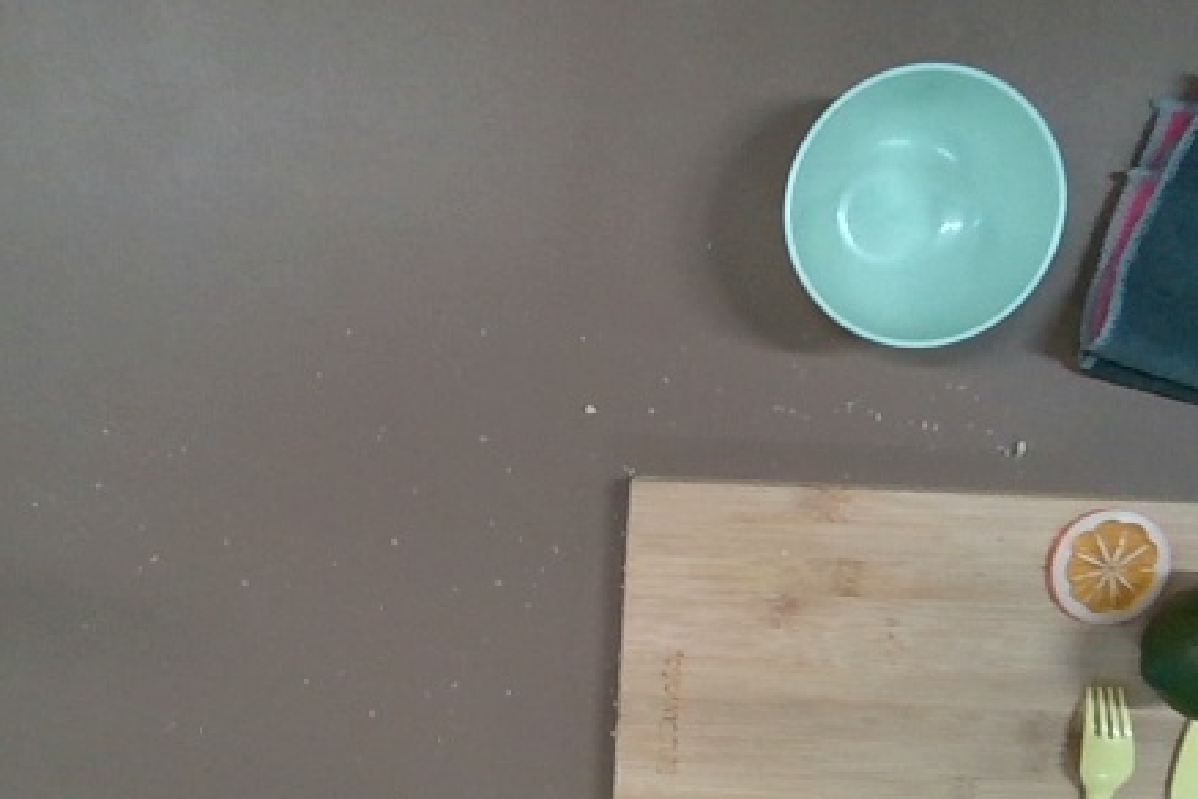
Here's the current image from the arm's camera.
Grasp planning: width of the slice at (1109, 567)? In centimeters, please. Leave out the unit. 6
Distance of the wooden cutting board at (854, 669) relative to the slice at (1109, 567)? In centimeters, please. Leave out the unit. 13
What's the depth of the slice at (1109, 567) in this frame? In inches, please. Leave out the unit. 20
